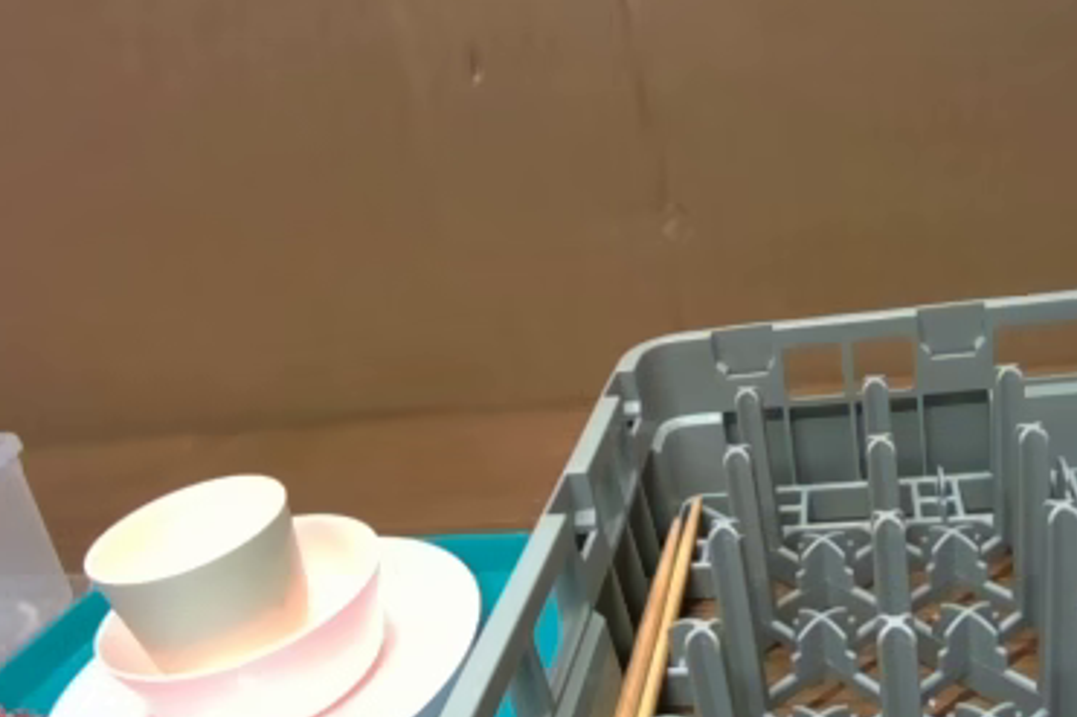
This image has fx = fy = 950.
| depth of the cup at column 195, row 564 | 350 millimetres |
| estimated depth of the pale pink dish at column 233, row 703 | 369 millimetres |
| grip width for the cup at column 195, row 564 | 69 millimetres |
